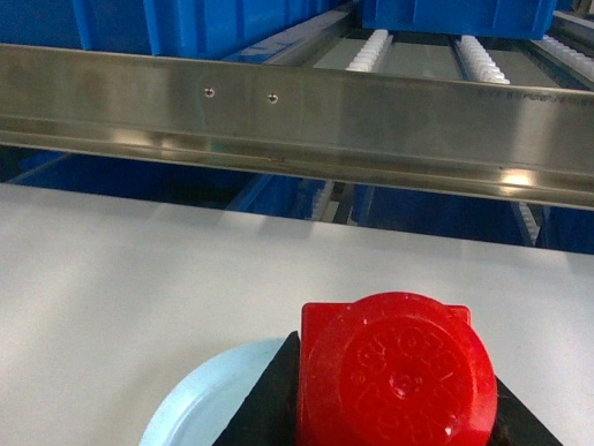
1. From this vantage point, how far off is the surface at (302, 32)?
Around 23.1 inches.
2. i need the depth for the surface at (404, 327)
About 2.7 inches.
3. For the log: distance between the surface at (302, 32) and the surface at (487, 438)?
My estimate is 23.1 inches.
4. Depth check: is the surface at (346, 148) in front of the surface at (487, 438) from the camera's point of view? True or false?
False
5. The surface at (366, 443) is how far from the camera?
Looks like 2.4 inches.
6. Judge whether the surface at (471, 134) lies more than 40 inches away from the camera. True or false?
False
7. How far into the scene is the surface at (135, 42), counting from the camera?
Estimated at 16.3 inches.
